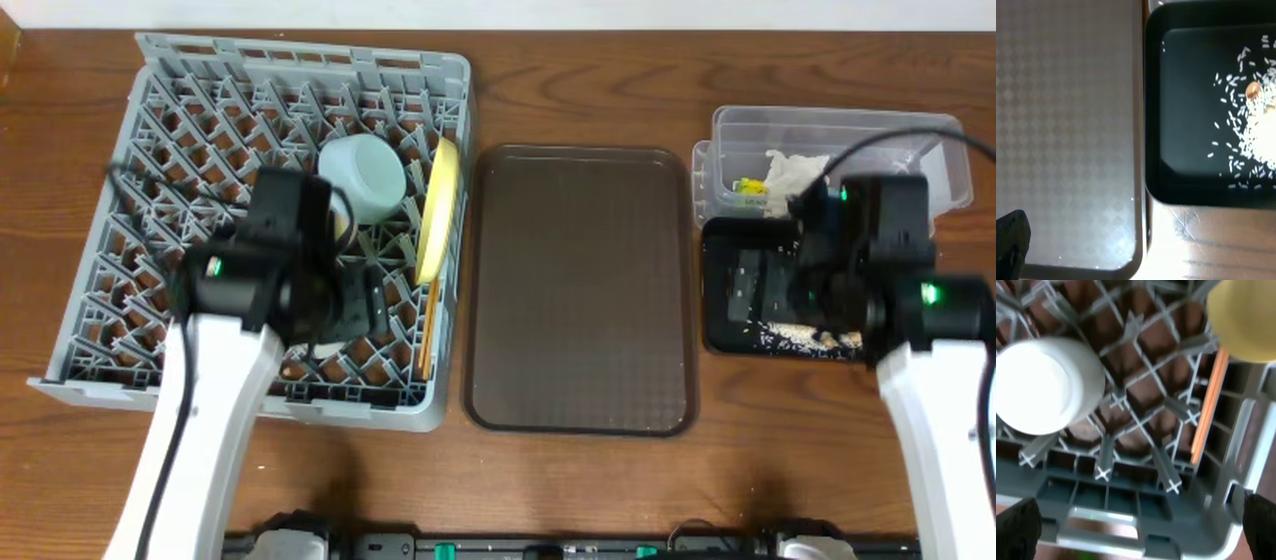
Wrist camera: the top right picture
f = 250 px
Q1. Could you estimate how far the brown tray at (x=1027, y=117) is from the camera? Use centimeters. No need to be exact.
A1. approximately 31 cm

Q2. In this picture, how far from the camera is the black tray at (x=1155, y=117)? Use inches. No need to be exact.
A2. approximately 11 in

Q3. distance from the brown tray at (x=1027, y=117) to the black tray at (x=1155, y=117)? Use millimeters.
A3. approximately 155 mm

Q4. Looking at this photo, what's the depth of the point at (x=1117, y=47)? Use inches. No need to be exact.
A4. approximately 11 in

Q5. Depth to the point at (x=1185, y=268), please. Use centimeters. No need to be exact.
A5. approximately 28 cm

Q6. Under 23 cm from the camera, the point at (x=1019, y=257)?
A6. yes

